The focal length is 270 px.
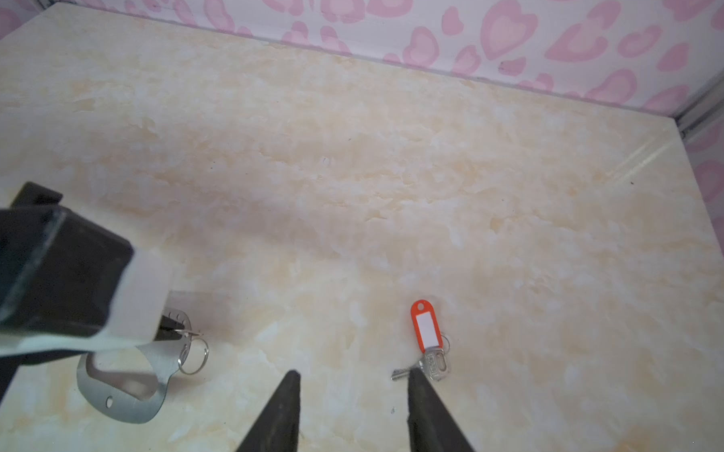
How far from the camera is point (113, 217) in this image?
306mm

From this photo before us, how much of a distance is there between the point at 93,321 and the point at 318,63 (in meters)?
0.47

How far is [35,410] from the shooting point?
21.8 centimetres

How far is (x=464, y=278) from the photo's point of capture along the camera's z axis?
0.29m

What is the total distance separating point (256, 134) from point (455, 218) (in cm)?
28.5

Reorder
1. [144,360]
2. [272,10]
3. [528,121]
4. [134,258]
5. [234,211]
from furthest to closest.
[272,10], [528,121], [234,211], [144,360], [134,258]

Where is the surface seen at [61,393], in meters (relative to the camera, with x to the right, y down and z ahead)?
(-0.264, 0.138, 0.224)

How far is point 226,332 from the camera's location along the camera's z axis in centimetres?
25.3

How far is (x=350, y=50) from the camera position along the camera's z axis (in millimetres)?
488

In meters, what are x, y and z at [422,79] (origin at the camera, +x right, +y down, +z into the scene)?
(0.095, -0.217, 0.436)

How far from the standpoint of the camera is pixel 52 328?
0.07 meters

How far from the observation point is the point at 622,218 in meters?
0.33

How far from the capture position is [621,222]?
0.32 m

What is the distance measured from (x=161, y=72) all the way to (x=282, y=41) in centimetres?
20.8

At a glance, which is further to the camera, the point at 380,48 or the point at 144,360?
the point at 380,48

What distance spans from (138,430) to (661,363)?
46.4cm

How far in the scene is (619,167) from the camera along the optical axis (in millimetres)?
363

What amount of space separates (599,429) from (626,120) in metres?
0.39

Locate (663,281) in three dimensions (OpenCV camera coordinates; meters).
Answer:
(0.314, 0.054, 0.293)

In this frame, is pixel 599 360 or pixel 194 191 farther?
pixel 194 191

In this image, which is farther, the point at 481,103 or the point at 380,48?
the point at 380,48

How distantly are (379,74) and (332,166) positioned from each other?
0.19 meters

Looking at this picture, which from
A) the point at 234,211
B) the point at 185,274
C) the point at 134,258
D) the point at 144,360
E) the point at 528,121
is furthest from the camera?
the point at 528,121
